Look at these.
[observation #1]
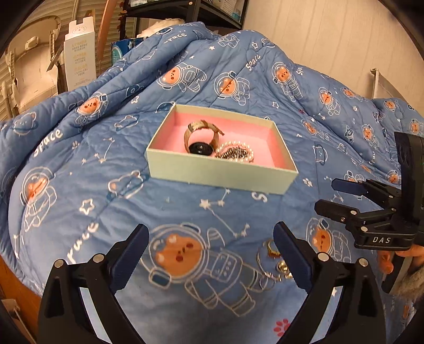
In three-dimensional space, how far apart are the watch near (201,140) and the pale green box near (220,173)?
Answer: About 112 mm apart.
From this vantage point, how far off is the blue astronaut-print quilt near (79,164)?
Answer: It's about 192 mm away.
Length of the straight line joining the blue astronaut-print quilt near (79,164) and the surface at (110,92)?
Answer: Around 173 mm, point to point.
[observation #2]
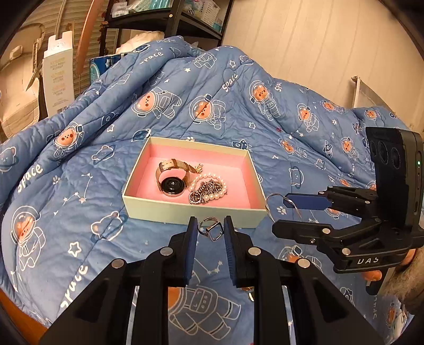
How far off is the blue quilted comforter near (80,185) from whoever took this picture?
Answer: That's 211 mm.
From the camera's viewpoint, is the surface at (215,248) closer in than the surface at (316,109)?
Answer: Yes
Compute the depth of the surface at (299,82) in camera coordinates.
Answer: Maybe 1020 mm.
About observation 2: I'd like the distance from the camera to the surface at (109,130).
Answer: Around 304 mm.
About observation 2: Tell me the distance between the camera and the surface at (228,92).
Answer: It's about 403 mm away.
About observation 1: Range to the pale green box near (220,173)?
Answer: Looks like 205 mm.
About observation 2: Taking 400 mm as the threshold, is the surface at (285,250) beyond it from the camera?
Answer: No
